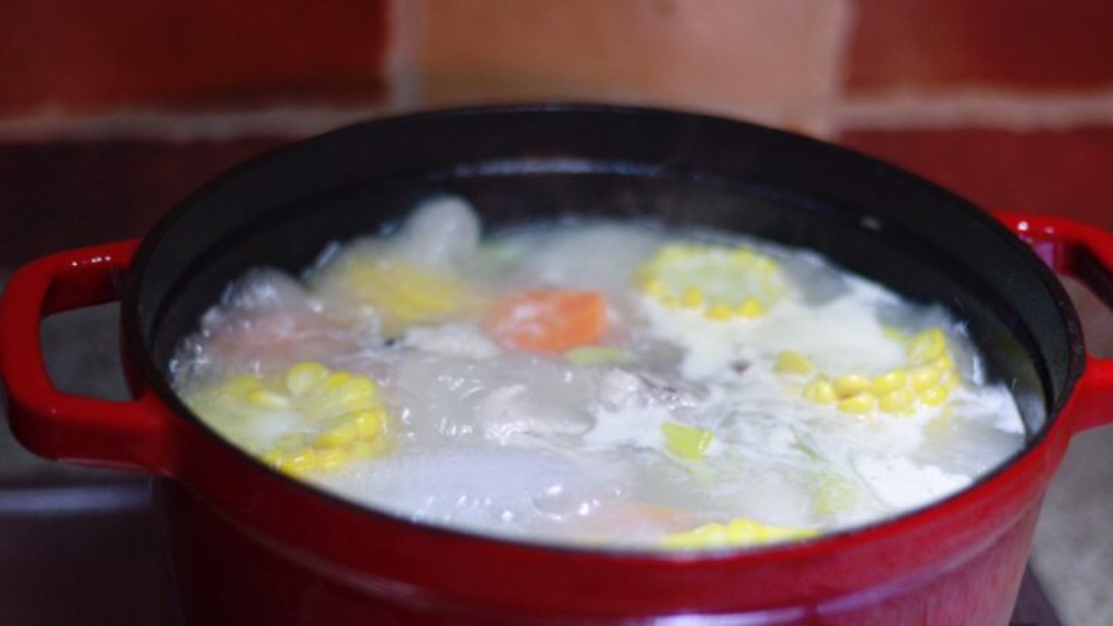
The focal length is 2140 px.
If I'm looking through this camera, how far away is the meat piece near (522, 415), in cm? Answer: 52.5 cm
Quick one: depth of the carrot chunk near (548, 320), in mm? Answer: 576 mm
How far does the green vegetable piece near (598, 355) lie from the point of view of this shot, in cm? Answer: 56.5 cm
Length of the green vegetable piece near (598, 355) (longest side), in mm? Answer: 19 mm
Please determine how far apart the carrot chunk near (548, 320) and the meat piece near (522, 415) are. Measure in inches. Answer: 2.2 in
